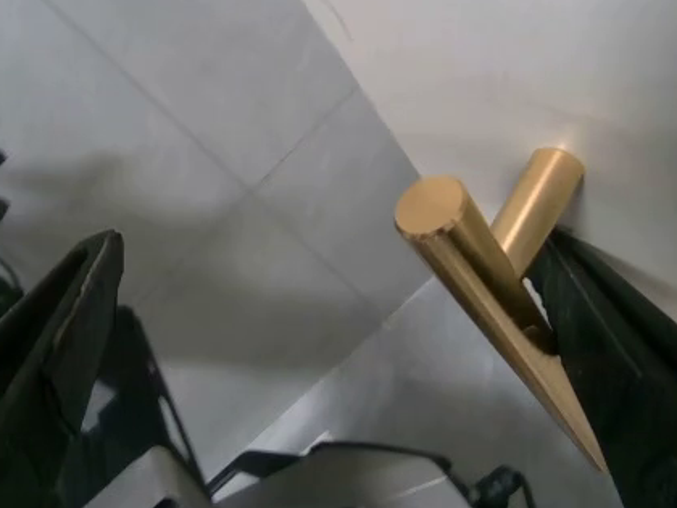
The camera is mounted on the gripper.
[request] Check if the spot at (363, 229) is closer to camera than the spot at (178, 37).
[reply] no
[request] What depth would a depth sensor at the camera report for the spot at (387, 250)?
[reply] 0.799 m
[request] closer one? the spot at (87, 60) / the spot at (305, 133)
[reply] the spot at (87, 60)
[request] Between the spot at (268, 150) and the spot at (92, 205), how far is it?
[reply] 0.214 m
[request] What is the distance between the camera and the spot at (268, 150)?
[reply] 0.619 m
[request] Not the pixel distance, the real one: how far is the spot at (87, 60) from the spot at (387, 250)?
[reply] 0.476 m
